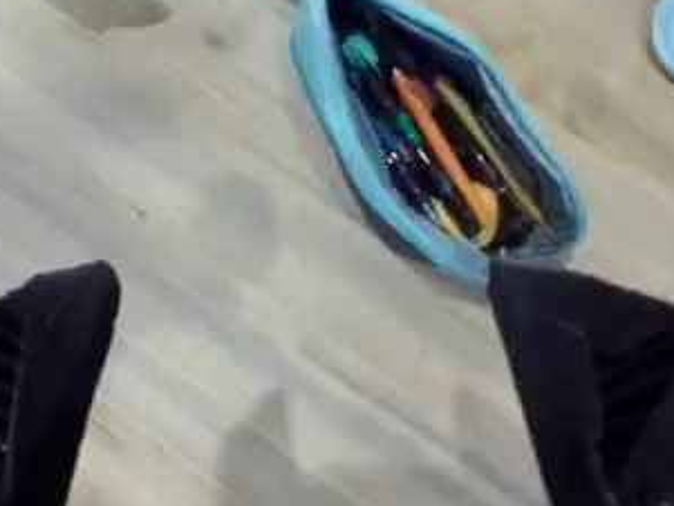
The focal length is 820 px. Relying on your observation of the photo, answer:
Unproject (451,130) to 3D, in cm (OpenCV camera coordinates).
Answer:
(7.2, -7.8, 52.1)

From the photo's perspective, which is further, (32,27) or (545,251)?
(32,27)

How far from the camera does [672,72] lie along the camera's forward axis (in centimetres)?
56.0

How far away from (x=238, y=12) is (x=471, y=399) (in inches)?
11.97

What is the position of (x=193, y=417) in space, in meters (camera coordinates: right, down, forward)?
(-0.090, 0.103, 0.515)

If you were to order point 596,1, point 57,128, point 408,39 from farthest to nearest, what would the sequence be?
point 596,1 → point 57,128 → point 408,39

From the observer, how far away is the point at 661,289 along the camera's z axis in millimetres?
547

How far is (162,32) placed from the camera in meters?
0.56

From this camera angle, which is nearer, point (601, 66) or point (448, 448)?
point (448, 448)

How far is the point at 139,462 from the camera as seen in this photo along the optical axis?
1.666 ft

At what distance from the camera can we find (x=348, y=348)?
1.732 feet

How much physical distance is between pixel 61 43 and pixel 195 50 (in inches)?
3.63

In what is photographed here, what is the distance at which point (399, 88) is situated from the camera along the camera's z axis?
1.702 feet

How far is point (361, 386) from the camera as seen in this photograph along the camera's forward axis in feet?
1.72

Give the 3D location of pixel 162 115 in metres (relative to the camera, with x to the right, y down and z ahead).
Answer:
(-0.118, -0.093, 0.545)

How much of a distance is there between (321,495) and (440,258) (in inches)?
6.50

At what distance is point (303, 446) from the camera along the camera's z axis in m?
0.52

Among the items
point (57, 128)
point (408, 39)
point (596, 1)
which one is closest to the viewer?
point (408, 39)

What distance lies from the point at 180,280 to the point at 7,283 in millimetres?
111

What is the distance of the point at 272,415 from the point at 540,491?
0.17 metres

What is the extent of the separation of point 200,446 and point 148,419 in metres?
0.04

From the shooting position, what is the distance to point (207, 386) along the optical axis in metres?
0.52

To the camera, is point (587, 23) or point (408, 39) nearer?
point (408, 39)
